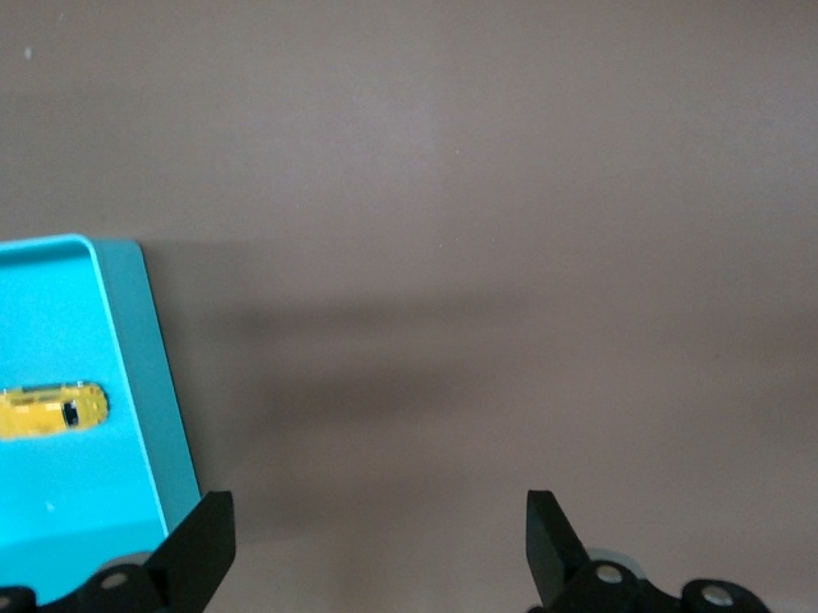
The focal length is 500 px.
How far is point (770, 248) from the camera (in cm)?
53.5
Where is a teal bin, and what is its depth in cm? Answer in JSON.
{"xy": [147, 385], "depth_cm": 43.7}
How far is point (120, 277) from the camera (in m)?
0.411
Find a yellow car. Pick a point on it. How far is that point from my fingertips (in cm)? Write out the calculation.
Where the fingertips would meet: pixel (381, 499), depth ~ 16.4 cm
Yellow car: pixel (50, 411), depth ~ 45.9 cm
Forward = object depth - fingertip depth = 45.9 - 16.4 = 29.5 cm
Right of the fingertips ~ -32.8 cm
Down from the fingertips ~ 3.1 cm
Distance = sqrt(forward**2 + right**2 + down**2) = sqrt(29.5**2 + (-32.8)**2 + 3.1**2) = 44.2 cm
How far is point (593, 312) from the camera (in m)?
0.532
